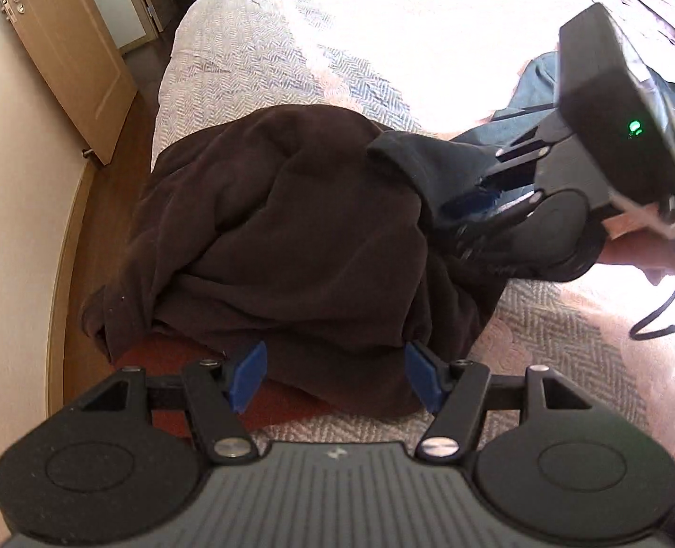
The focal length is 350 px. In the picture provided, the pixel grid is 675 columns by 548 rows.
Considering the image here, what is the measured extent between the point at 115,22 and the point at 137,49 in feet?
1.256

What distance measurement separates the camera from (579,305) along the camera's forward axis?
24.5 cm

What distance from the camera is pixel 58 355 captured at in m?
1.031

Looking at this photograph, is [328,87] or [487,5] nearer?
[328,87]

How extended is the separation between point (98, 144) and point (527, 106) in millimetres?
1895

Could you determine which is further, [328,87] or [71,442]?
[328,87]

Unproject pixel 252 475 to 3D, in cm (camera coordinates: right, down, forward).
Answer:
(-1.5, 3.6, 5.4)

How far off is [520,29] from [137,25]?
315.8 centimetres

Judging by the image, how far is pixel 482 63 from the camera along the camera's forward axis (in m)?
0.488

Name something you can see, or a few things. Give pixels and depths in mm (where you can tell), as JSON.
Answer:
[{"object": "wooden door", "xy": [60, 54]}, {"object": "crumpled dark brown garment", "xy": [287, 243]}, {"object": "wall", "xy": [8, 219]}, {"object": "pink herringbone bedspread", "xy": [556, 338], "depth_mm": 235}]

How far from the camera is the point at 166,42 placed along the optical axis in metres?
2.251

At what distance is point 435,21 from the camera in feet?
1.890

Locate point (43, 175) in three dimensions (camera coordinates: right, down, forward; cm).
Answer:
(-130.7, -42.3, 110.3)

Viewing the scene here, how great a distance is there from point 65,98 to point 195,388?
188.0 centimetres

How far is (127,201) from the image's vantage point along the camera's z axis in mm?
1417

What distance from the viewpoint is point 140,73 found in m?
2.033

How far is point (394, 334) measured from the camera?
0.210m

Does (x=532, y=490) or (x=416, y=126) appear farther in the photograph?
(x=416, y=126)
